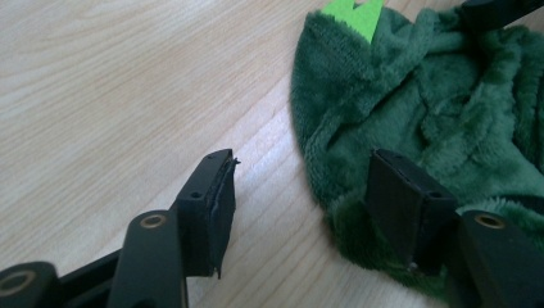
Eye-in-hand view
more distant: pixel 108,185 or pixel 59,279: Pixel 108,185
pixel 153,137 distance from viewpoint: 132 mm
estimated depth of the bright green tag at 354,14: 132 mm
